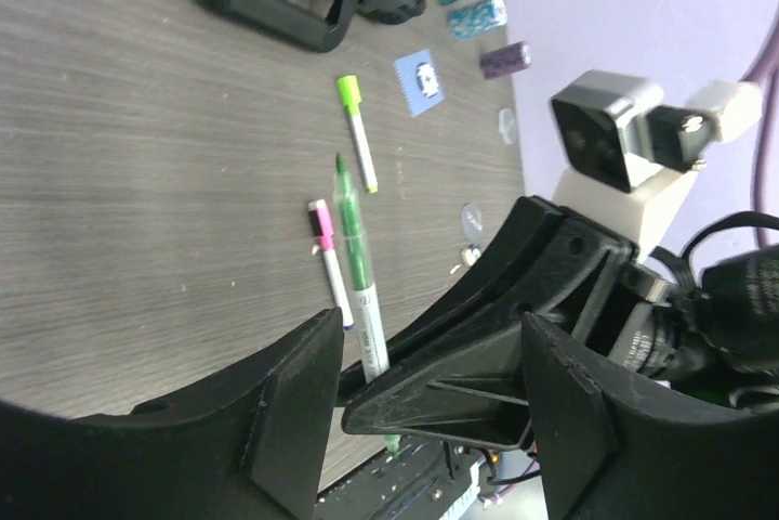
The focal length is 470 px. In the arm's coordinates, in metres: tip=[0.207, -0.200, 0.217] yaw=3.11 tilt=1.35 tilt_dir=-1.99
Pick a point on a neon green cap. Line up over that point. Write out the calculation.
Neon green cap: pixel (351, 94)
Where the gripper would land: (112, 344)
Offset right in the image ≈ 0.152 m
Offset up in the image ≈ 0.234 m
Image right, in the arm's axes = (cos(yaw), sin(yaw)) = (cos(3.11), sin(3.11)) = (-1.000, 0.032)
Image up, in the arm's axes = (-sin(yaw), cos(yaw)) = (-0.032, -1.000)
Move = offset right · image right + offset up · image up = 0.152 · (-1.000, 0.032) + 0.234 · (-0.032, -1.000) = (-0.159, -0.229) m
New position = tip + move = (0.207, -0.200) + (-0.159, -0.229) = (0.048, -0.429) m
Length of the move = √((-0.159)² + (-0.229)²) = 0.279 m
Lined up before moving (within 0.02 m)? 0.279 ≥ 0.02, so no
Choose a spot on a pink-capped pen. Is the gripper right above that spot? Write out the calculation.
Pink-capped pen: pixel (318, 211)
Where the gripper would land: (112, 344)
Offset right in the image ≈ 0.126 m
Offset up in the image ≈ 0.114 m
Image right, in the arm's axes = (cos(yaw), sin(yaw)) = (cos(3.11), sin(3.11)) = (-1.000, 0.032)
Image up, in the arm's axes = (-sin(yaw), cos(yaw)) = (-0.032, -1.000)
Move = offset right · image right + offset up · image up = 0.126 · (-1.000, 0.032) + 0.114 · (-0.032, -1.000) = (-0.130, -0.110) m
New position = tip + move = (0.207, -0.200) + (-0.130, -0.110) = (0.077, -0.310) m
Length of the move = √((-0.130)² + (-0.110)²) = 0.170 m
Lined up (within 0.02 m)? 0.170 ≥ 0.02, so no
